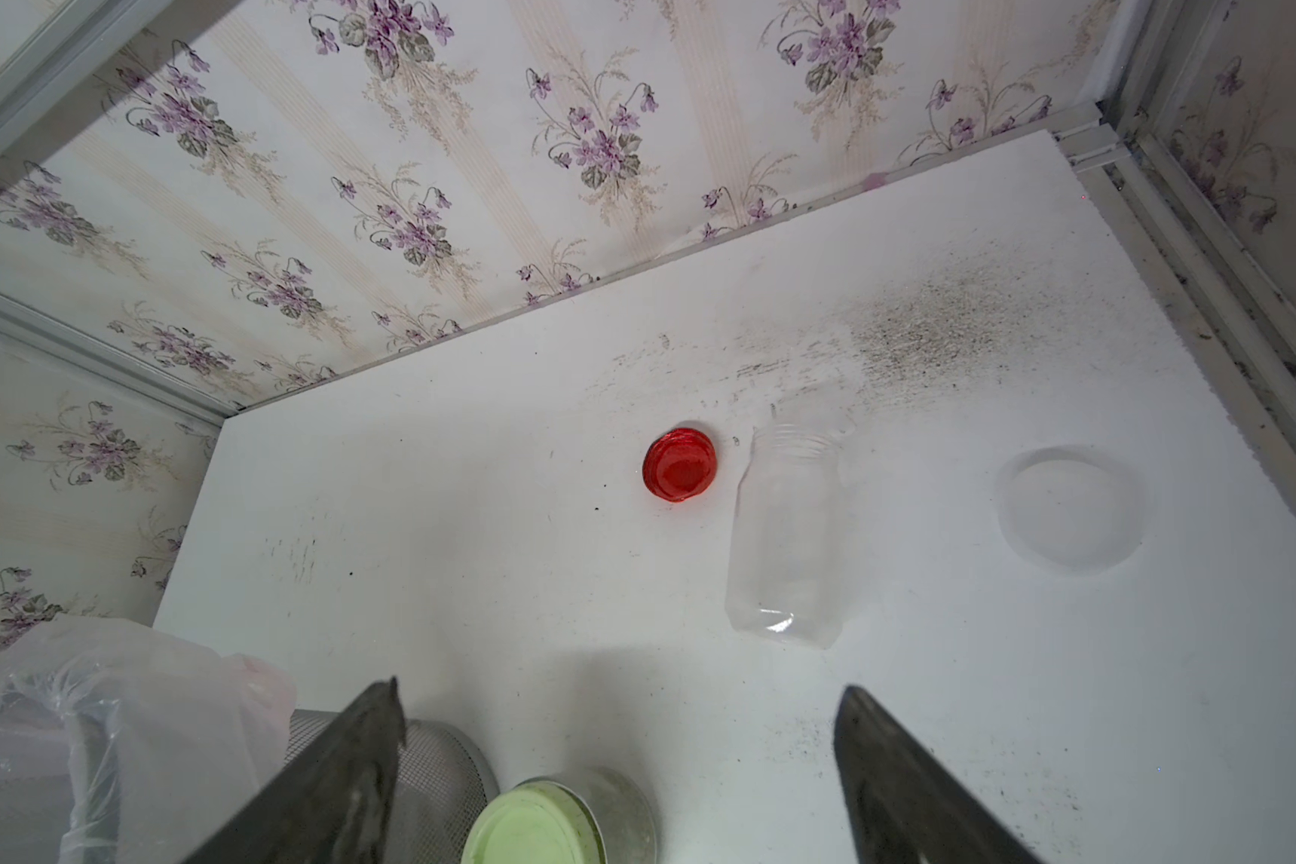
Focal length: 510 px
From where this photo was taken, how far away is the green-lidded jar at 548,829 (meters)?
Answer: About 0.277 meters.
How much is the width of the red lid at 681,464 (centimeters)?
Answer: It's about 6.6 centimeters across.
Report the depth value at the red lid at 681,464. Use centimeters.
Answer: The depth is 44.6 centimeters.
